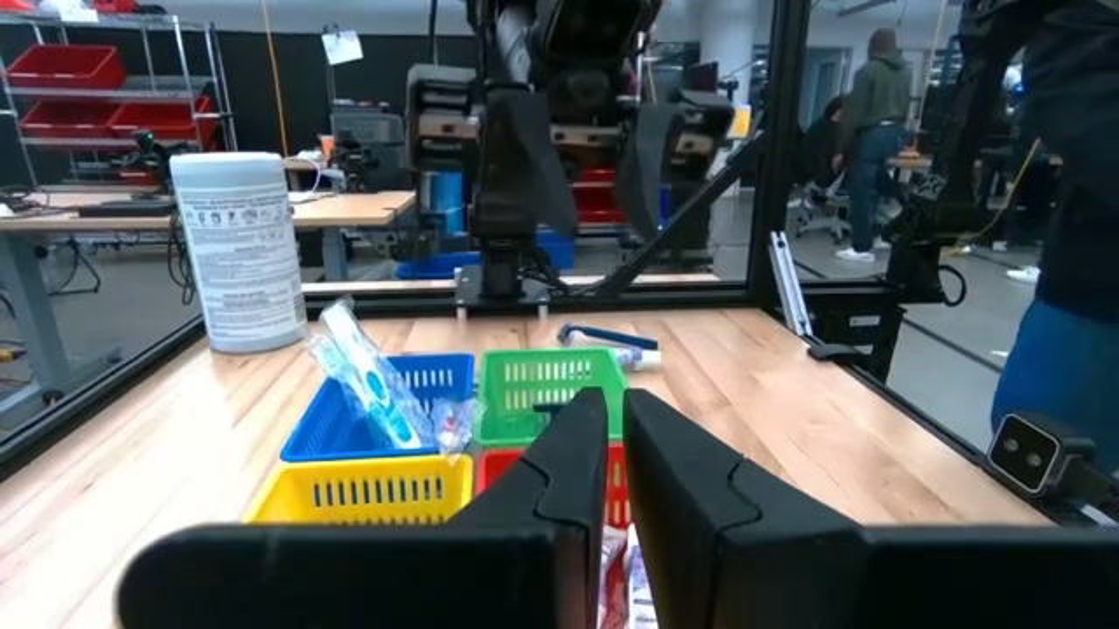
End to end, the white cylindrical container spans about twenty-one centimetres.
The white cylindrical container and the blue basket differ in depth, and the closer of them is the blue basket.
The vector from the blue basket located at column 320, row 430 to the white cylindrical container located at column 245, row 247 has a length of thirty-two centimetres.
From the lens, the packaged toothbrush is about forty-two centimetres away.
